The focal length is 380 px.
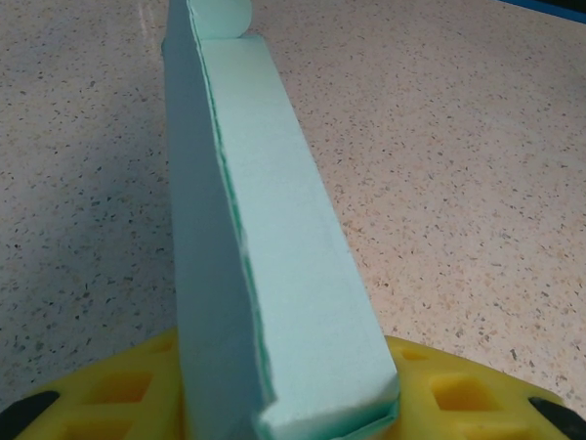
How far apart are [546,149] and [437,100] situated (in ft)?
0.31

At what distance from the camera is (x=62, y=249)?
0.20 meters

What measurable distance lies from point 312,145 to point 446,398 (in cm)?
22.5

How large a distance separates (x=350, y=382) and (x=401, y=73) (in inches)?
13.39

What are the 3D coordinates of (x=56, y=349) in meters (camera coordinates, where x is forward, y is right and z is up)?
(0.170, -0.108, -0.059)

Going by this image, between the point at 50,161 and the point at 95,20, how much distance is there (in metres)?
0.18

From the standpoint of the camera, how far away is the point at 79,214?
21.4 cm

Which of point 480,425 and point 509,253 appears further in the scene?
point 509,253

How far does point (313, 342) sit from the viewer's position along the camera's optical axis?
0.07 metres

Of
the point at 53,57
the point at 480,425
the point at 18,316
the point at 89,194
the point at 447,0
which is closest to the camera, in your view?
the point at 480,425

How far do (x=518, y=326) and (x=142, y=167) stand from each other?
0.785 feet

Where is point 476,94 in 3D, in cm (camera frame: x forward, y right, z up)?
(34.2, 16.5, 11.3)

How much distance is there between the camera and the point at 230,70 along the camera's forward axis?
11.7 centimetres

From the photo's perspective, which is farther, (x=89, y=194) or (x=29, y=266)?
(x=89, y=194)

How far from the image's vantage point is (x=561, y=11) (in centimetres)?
51.2

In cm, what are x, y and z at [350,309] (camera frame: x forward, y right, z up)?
(7.2, 1.1, -1.7)

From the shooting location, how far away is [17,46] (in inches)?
11.88

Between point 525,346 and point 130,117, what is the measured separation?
0.28 meters

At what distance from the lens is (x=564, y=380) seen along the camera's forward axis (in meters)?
0.19

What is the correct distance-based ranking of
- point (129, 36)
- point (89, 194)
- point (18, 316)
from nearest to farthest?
1. point (18, 316)
2. point (89, 194)
3. point (129, 36)

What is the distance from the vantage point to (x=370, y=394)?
63 mm

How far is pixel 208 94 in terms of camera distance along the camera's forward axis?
0.334 feet

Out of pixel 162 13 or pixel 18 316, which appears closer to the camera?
pixel 18 316
